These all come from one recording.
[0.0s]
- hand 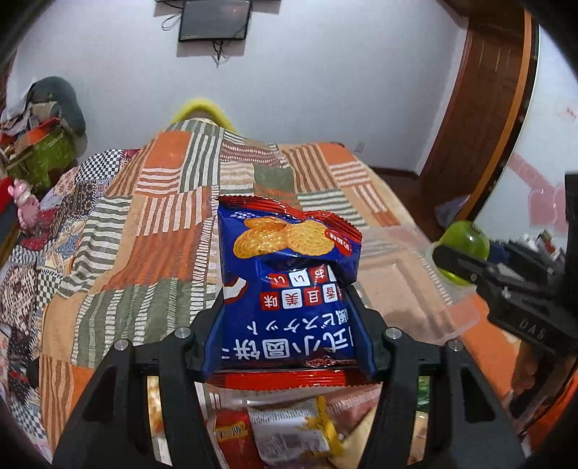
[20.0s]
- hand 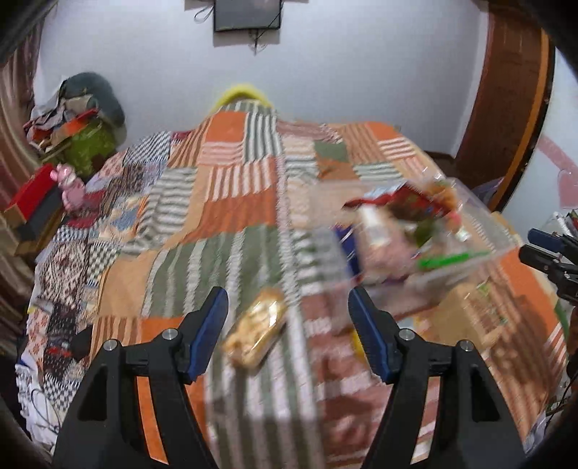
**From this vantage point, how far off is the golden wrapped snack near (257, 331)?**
I'd say 0.176 meters.

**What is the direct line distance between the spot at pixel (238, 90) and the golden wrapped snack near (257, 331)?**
Approximately 1.457 meters.

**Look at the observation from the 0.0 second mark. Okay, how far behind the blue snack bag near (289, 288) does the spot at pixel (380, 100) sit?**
by 1.352 meters

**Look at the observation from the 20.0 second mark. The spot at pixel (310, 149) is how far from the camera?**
Roughly 0.535 meters from the viewpoint.

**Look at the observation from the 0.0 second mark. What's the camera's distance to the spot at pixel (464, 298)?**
Roughly 0.252 meters.

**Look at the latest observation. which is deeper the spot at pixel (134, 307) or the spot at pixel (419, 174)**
The spot at pixel (419, 174), it's more distant.

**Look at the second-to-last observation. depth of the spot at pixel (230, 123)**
1.303 meters, roughly.

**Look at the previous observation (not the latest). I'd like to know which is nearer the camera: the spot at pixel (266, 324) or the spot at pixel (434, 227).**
The spot at pixel (266, 324) sits closer.

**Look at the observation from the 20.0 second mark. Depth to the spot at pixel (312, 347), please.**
I'd say 0.199 meters.

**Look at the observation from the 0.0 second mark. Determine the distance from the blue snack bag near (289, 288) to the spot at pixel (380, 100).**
The distance is about 1.879 meters.

